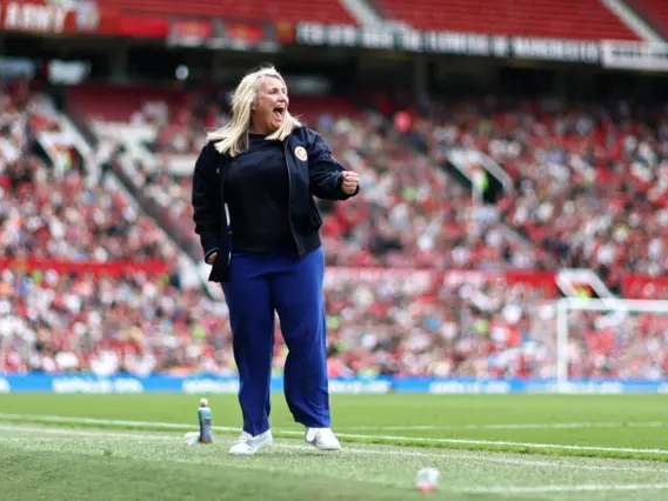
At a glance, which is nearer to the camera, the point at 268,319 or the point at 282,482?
the point at 282,482

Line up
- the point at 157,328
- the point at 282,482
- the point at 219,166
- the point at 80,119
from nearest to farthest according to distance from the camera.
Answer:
1. the point at 282,482
2. the point at 219,166
3. the point at 157,328
4. the point at 80,119

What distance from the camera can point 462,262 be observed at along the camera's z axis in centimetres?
3136

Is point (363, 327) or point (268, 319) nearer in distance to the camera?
point (268, 319)

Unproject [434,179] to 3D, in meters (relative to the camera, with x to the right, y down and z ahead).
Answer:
(2.46, -1.74, 34.53)

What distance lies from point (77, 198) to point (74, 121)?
398 cm

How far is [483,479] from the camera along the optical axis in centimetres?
574

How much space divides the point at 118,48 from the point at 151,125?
9.53ft

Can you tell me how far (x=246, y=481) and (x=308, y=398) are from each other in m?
2.17

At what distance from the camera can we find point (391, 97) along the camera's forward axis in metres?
37.8

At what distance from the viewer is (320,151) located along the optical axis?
7.57m

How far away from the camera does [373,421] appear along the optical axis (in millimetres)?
14224

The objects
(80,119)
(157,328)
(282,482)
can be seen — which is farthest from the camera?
(80,119)

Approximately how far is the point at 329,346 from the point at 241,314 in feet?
67.8

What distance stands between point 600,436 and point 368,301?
18.4m

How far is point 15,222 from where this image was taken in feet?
91.1

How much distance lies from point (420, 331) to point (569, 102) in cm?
1249

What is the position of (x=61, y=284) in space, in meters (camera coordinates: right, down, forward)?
(-5.21, 0.64, 26.98)

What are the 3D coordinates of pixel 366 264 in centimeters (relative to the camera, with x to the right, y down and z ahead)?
(70, 29, 3043)

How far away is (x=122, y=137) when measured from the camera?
1300 inches

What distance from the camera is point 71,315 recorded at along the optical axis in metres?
26.7

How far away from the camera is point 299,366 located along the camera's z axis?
743 centimetres

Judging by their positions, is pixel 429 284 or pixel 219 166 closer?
pixel 219 166
